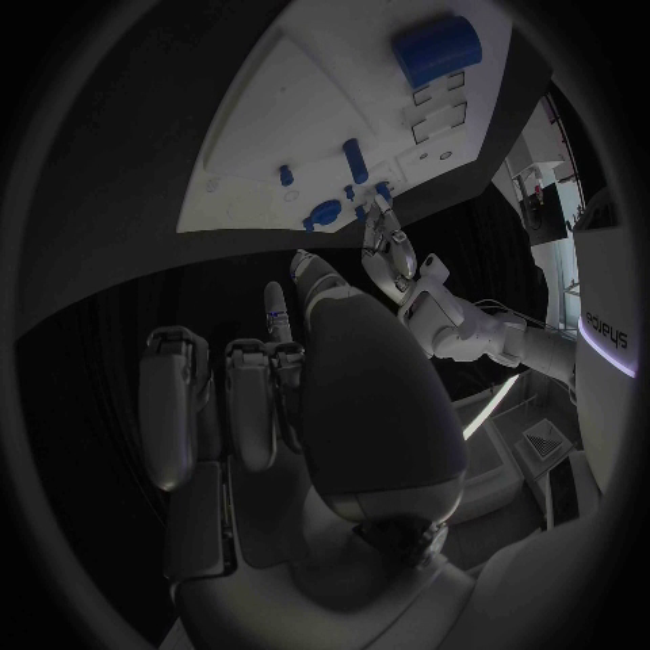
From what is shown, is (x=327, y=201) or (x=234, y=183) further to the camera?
(x=327, y=201)

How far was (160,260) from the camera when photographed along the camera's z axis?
0.23 m

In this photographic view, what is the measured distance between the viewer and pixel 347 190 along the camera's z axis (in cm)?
27.4

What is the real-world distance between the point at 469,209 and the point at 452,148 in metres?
1.22

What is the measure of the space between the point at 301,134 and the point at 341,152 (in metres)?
0.06

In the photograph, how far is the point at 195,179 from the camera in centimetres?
13.2

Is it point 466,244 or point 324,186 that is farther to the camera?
point 466,244

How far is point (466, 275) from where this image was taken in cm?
98.0

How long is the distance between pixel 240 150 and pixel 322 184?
0.511 ft

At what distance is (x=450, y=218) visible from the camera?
3.205 feet

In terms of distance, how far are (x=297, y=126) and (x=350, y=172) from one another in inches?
5.52

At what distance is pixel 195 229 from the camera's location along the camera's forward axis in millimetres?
208

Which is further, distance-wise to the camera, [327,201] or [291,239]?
[291,239]

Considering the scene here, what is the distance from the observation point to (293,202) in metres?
0.27

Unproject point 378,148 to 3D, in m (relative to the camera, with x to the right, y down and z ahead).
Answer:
(0.077, -0.186, 0.189)

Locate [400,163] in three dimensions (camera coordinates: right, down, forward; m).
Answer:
(0.126, -0.205, 0.228)

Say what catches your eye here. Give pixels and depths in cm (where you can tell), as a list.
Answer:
- white task board (271, 122)
- thick blue cylinder (436, 46)
- tiny blue stud (286, 175): 16.1 cm
- blue peg (356, 159): 15.5 cm

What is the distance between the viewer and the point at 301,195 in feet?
0.83
